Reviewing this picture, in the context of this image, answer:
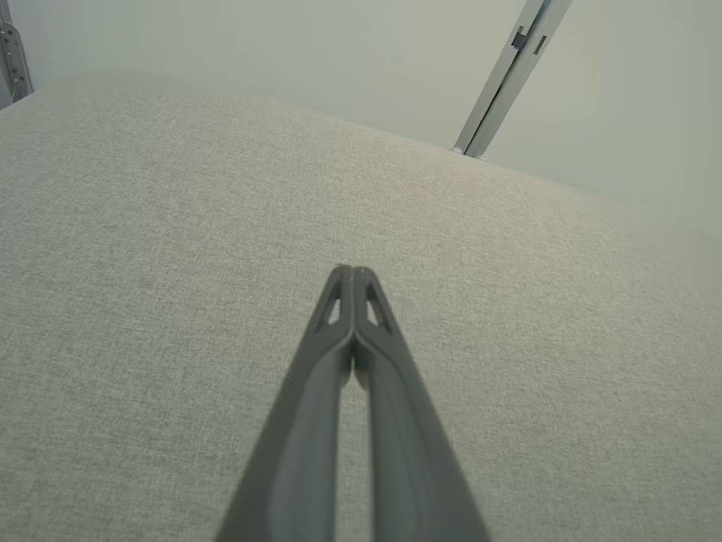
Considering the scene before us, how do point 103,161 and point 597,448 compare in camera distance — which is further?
point 103,161

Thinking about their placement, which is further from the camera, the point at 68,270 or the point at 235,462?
the point at 68,270

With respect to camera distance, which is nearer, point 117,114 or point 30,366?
point 30,366

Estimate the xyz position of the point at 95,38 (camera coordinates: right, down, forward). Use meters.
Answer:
(-0.546, -0.478, 0.686)

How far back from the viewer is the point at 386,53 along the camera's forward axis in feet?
2.358

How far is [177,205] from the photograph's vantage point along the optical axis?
259 mm

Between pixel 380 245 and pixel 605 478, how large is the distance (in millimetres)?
210

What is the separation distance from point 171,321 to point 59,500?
92mm

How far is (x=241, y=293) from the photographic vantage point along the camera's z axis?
22.8 centimetres

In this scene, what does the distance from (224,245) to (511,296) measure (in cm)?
22.3

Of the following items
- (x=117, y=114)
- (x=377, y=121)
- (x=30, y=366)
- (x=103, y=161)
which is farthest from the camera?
(x=377, y=121)

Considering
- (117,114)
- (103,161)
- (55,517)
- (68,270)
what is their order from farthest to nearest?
1. (117,114)
2. (103,161)
3. (68,270)
4. (55,517)

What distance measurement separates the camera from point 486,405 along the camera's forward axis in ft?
0.759

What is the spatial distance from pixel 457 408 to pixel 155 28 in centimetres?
86.4

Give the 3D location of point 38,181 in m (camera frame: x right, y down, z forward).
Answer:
(-0.231, -0.064, 0.242)

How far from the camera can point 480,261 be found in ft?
1.041

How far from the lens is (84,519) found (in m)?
0.144

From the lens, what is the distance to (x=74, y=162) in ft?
0.865

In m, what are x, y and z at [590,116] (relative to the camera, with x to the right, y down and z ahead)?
(0.502, -0.339, 0.802)

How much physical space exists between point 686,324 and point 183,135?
19.86 inches

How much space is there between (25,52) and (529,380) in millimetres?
1092

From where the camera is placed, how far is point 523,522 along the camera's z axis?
0.201 meters

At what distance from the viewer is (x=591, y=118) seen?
0.804 m
